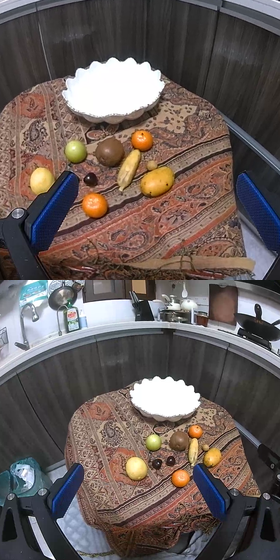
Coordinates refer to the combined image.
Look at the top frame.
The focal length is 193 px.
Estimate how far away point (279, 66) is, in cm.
38.1
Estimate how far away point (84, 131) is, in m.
0.465
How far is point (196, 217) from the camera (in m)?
0.295
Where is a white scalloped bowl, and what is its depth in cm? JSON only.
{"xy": [113, 96], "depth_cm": 57.0}
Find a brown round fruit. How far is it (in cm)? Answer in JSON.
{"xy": [110, 151], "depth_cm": 37.2}
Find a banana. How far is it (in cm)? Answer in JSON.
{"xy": [128, 170], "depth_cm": 36.3}
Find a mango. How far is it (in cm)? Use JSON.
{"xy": [157, 181], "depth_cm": 33.9}
